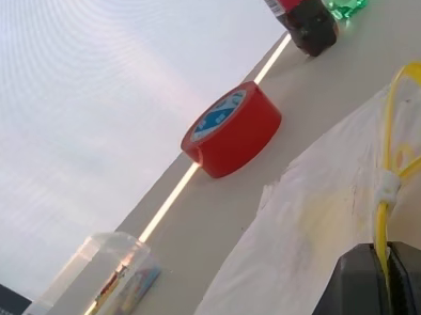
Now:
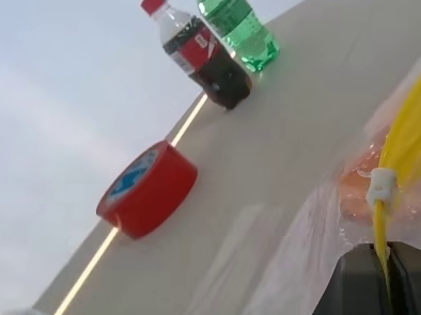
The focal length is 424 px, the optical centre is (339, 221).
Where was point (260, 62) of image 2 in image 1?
[348, 9]
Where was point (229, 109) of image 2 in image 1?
[313, 56]
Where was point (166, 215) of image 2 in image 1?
[248, 157]
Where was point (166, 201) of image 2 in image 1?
[249, 143]
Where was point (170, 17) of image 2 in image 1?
out of view
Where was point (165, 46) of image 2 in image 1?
out of view
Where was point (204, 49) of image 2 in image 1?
out of view
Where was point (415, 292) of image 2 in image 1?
on the gripper
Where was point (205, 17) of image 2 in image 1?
out of view
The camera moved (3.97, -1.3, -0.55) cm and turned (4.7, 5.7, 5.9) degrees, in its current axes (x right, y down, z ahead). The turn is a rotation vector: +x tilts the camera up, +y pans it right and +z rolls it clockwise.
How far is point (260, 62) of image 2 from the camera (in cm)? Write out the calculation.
Match in image 1: (348, 9)
Lens distortion: small
Corrected for the turn = (348, 9) rotated by (-4.7, -5.7, -5.9) degrees = (287, 52)
Disparity in x = 287 − 260 = 27 px
Pixels from centre = 287 − 339 = -52 px
Depth = (focal length × move right − pixels from centre × move ahead) ÷ disparity = (424 × 3.97 − (-52) × (-0.55)) ÷ 27 = (1683.28 − 28.6) ÷ 27 = 1654.68 ÷ 27 = 61.3 cm
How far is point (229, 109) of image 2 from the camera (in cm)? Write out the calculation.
Match in image 1: (313, 56)
Lens distortion: small
Corrected for the turn = (313, 56) rotated by (-4.7, -5.7, -5.9) degrees = (257, 99)
Disparity in x = 257 − 229 = 28 px
Pixels from centre = 257 − 339 = -82 px
Depth = (focal length × move right − pixels from centre × move ahead) ÷ disparity = (424 × 3.97 − (-82) × (-0.55)) ÷ 28 = (1683.28 − 45.1) ÷ 28 = 1638.18 ÷ 28 = 58.5 cm
